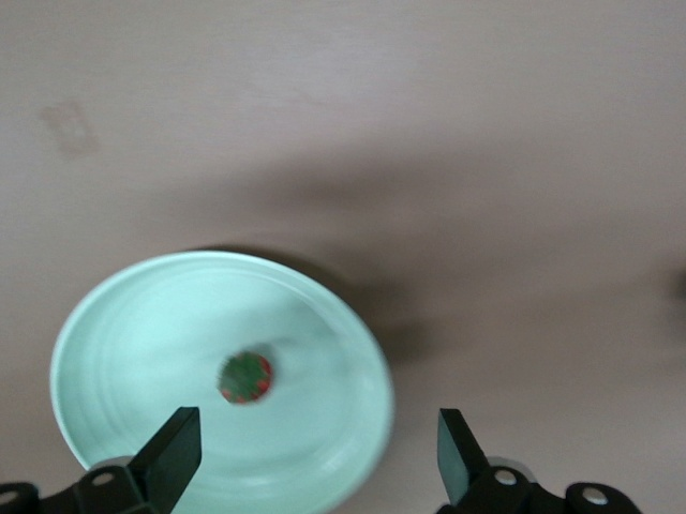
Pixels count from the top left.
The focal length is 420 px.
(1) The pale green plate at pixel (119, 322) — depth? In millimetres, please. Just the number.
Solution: 238
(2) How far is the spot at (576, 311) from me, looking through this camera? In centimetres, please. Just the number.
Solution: 25.6
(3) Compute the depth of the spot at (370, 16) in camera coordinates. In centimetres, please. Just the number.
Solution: 20.4
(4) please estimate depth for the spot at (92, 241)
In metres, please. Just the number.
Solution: 0.235
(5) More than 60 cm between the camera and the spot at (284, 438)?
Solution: nope
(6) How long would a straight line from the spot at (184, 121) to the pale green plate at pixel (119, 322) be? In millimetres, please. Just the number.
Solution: 120
